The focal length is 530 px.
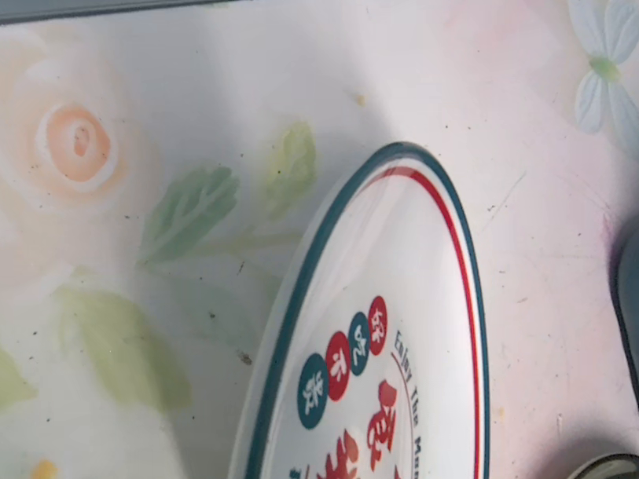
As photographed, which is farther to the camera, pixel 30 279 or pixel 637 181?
pixel 637 181

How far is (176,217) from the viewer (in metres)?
0.18

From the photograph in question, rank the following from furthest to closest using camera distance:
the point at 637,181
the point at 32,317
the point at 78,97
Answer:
1. the point at 637,181
2. the point at 78,97
3. the point at 32,317

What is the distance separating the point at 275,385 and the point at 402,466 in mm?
115

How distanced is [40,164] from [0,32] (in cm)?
4.1

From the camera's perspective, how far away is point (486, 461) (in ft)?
0.75

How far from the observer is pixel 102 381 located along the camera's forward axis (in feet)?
0.52

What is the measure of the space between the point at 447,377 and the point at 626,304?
15.9 cm

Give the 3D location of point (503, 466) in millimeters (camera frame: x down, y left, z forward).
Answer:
(102, -84, 263)

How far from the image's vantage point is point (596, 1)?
1.248 ft

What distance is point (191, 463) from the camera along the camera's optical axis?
17.2 centimetres

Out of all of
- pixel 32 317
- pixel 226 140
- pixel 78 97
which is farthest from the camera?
pixel 226 140

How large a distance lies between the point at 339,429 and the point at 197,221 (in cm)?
8.6

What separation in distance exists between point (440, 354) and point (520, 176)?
0.13 m

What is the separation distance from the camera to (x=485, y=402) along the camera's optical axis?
231mm

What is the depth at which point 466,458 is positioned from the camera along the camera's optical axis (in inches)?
8.75

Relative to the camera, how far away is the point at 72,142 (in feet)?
0.54

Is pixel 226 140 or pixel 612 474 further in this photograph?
pixel 612 474

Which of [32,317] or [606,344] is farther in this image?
[606,344]

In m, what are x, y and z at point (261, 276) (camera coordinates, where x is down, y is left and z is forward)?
(0.014, 0.024, 0.201)

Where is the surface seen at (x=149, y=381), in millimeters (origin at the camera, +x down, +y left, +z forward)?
(45, 58, 167)

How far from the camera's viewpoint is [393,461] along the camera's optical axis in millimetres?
177

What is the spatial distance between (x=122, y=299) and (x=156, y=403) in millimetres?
35
